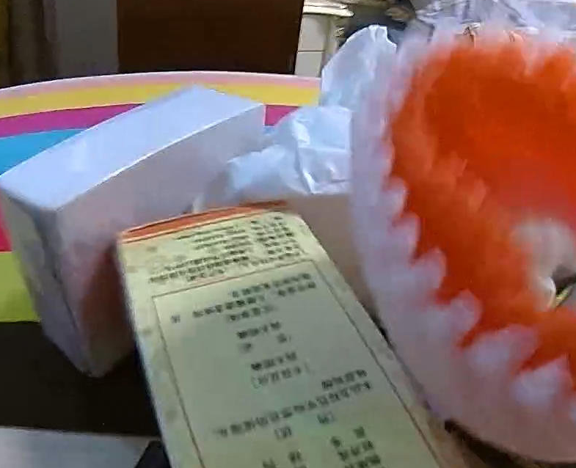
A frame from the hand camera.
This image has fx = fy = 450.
Depth estimate for the yellow printed carton at <290, 404>, please. (Unit: inches) No need to be exact. Number only.
Answer:
3
what depth is the spot at <166, 369> at
(Unit: inches) No need to be exact. Number only.
Answer:
4
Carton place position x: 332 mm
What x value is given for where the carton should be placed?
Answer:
The given x value for placing the carton is 332 mm.
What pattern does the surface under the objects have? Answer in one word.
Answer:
Striped
does the white box at <122, 184> sit closer to the lens than the spot at <133, 100> does
Yes or no?
Answer:
yes
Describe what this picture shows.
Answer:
A pale yellow printed box, a plain white box, some crumpled white plastic and a fuzzy orange and white item sit close together on a colorful striped surface.
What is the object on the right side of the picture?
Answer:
It is a fuzzy orange and white item, blurry and partly out of view.
